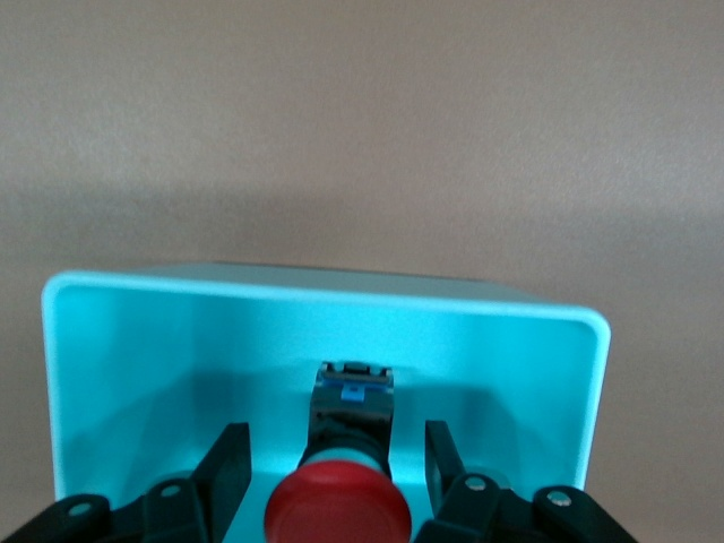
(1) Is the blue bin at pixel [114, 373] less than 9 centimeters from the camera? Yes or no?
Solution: No.
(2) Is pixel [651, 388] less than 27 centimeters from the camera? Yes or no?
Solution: Yes.
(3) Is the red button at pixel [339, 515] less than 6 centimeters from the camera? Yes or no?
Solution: No.
